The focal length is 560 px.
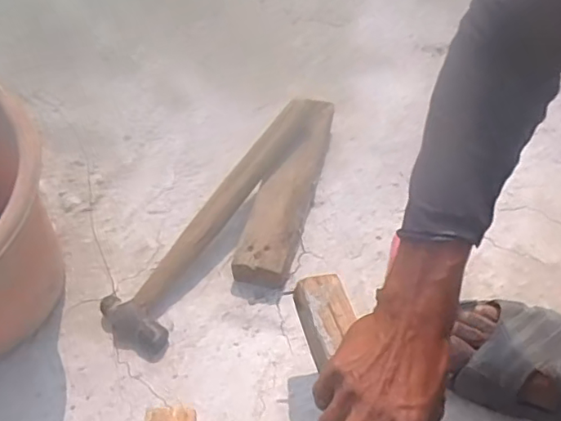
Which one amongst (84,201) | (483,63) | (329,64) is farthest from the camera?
(329,64)

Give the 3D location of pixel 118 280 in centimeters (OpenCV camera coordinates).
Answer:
(-17.7, 7.7, 61.1)

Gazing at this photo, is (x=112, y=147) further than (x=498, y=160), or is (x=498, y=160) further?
(x=112, y=147)

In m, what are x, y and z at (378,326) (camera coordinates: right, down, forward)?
(0.073, 0.087, 0.417)

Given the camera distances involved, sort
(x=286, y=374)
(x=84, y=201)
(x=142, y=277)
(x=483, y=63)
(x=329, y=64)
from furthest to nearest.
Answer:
(x=329, y=64) → (x=84, y=201) → (x=142, y=277) → (x=286, y=374) → (x=483, y=63)

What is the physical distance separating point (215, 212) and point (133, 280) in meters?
0.115

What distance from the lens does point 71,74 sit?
32.26 inches

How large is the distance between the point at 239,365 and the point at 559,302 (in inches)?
13.58

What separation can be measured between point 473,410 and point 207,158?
1.375 feet

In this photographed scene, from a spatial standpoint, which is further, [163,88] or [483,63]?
[163,88]

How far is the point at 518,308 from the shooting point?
543 mm

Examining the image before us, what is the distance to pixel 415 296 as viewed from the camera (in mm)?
405

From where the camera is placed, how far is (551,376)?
48.7 cm

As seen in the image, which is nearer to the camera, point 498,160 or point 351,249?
point 498,160

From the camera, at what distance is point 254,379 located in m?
0.542

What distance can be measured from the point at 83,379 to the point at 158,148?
30.2 centimetres

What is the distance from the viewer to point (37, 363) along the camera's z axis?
0.559 m

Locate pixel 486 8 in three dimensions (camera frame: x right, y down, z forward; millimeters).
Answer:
(143, -140, 387)

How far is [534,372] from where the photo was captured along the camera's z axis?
0.494m

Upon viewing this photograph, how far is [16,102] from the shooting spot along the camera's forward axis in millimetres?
790

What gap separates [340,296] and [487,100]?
19.0cm

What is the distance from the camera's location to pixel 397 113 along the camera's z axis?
760 mm

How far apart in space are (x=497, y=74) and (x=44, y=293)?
0.462 meters
